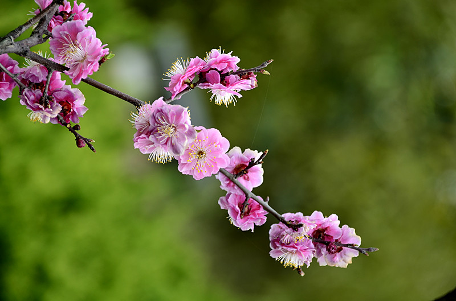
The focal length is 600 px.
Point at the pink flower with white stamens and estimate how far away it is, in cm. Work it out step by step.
Location: (77, 49)
Endpoints: (62, 24), (90, 74)
Size in the image = sqrt((90 - 62)^2 + (74 - 24)^2) = 57 px
Actual size: about 2.7 cm
Distance = focal length * actual size / size in the image = 600 * 2.7 / 57 = 28.4 cm
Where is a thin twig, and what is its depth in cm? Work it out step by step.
Location: (76, 133)
Endpoints: (57, 116), (96, 151)
Size in the image = sqrt((96 - 57)^2 + (151 - 116)^2) = 52 px
Actual size: about 2.6 cm
Distance = focal length * actual size / size in the image = 600 * 2.6 / 52 = 30.0 cm
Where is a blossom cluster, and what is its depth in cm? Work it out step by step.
Location: (210, 77)
Endpoints: (163, 74), (256, 79)
Size in the image = sqrt((256 - 163)^2 + (79 - 74)^2) = 93 px
Actual size: about 4.6 cm
Distance = focal length * actual size / size in the image = 600 * 4.6 / 93 = 29.7 cm
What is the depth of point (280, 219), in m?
0.316
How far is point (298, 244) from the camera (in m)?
0.318
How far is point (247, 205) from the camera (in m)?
0.325
